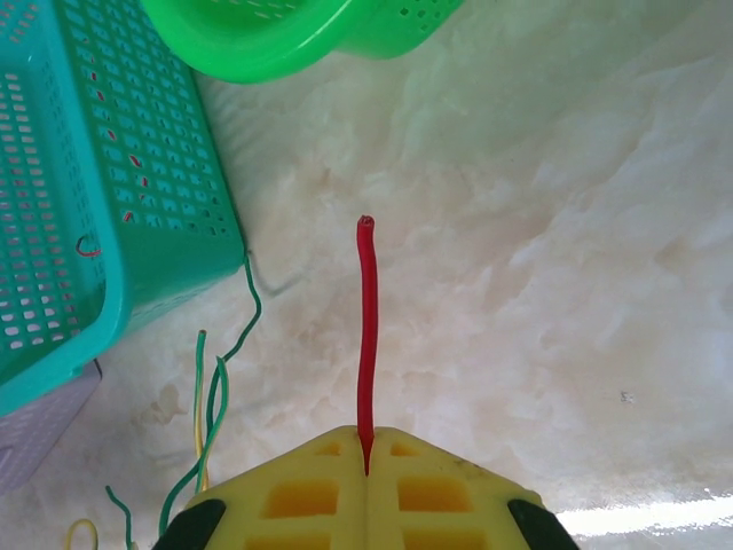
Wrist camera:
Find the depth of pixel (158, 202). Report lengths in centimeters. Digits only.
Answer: 21.9
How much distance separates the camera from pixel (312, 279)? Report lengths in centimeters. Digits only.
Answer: 26.0
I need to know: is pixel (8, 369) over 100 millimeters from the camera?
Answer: Yes
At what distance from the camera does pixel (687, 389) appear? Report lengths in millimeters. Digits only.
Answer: 167
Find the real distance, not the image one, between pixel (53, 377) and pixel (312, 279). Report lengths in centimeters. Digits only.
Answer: 13.7
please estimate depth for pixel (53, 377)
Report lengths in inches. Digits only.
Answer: 8.6
